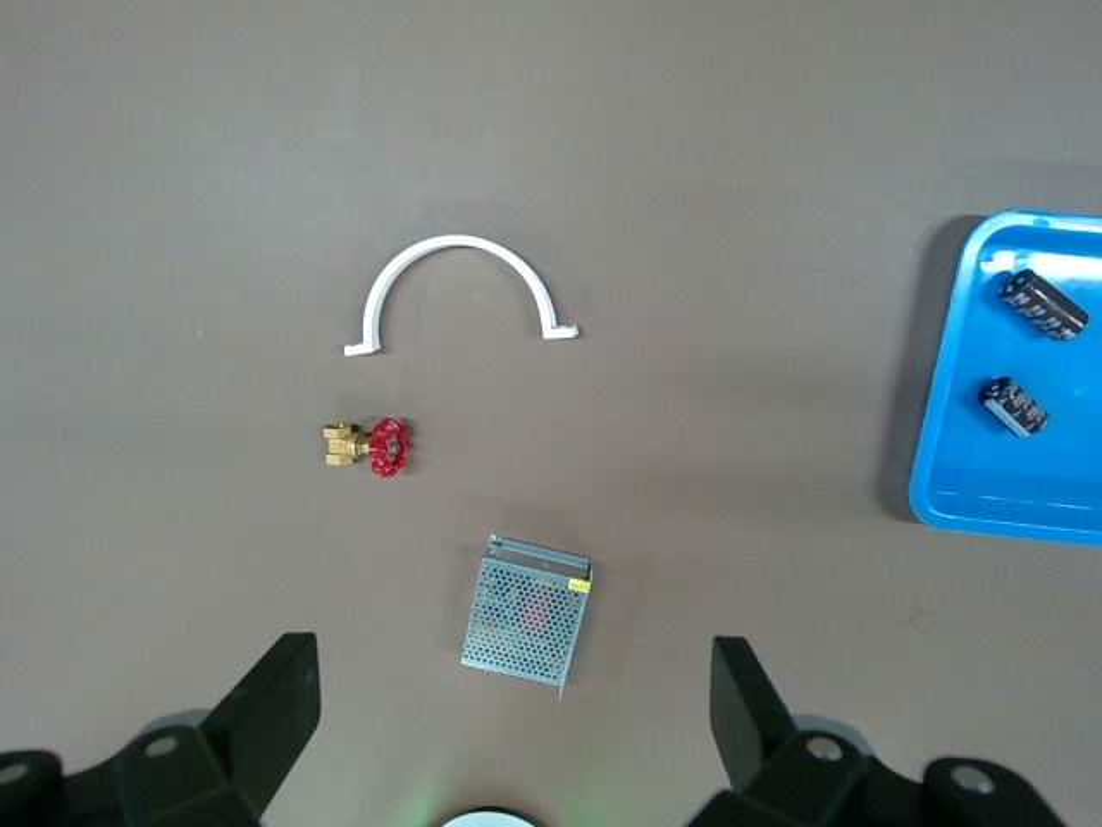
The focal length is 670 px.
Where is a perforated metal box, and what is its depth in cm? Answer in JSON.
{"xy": [534, 586], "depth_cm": 59.4}
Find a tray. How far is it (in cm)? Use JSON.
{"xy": [985, 481], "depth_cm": 58.3}
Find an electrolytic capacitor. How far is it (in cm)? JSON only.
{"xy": [1035, 300], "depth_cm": 52.8}
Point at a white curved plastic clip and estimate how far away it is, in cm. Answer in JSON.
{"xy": [372, 310], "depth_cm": 56.6}
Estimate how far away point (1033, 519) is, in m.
0.568
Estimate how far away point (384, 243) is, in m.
0.570
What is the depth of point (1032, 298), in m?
0.528
